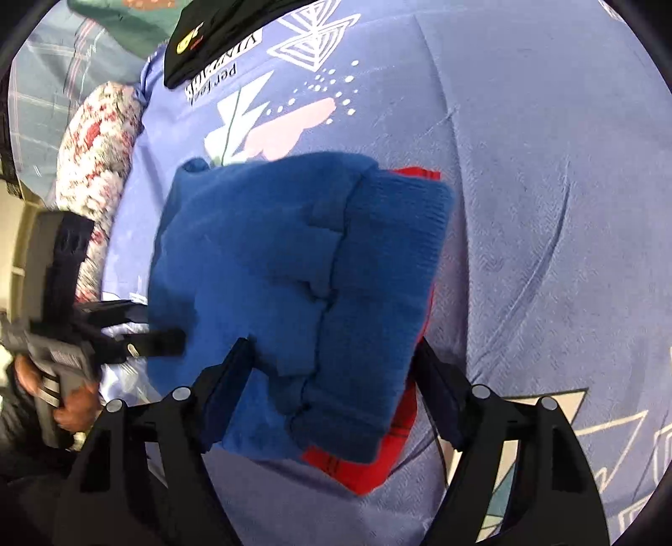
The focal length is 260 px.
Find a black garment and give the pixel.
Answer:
(214, 33)

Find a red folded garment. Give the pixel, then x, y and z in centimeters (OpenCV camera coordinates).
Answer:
(357, 474), at (1.2, 9.5, 9.6)

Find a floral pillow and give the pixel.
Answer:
(100, 167)

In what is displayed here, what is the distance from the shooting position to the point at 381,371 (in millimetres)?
86

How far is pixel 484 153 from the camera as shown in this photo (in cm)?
11.2

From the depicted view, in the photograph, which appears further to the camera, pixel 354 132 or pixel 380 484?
pixel 354 132

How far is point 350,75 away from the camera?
163 mm

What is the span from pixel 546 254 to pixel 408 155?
0.307ft

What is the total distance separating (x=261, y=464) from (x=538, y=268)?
0.209 meters

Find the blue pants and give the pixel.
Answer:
(293, 286)

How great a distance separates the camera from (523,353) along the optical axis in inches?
3.61

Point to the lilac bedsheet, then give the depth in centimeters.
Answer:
[546,209], 9.4 centimeters

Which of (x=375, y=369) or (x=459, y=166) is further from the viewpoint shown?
(x=459, y=166)

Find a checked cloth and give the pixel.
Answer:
[45, 97]

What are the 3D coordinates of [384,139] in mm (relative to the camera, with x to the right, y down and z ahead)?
(32, -84, 143)

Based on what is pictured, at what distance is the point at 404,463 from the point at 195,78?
1.644 feet

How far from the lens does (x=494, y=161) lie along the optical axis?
10.9 centimetres

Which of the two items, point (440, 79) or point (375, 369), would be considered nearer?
point (375, 369)

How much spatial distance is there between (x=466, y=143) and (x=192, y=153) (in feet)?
0.981

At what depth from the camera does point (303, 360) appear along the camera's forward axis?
0.332ft

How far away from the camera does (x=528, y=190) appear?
3.91 inches

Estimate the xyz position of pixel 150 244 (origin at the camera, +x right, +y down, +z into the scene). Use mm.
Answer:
(-253, -43, 296)

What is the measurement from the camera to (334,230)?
0.102 m
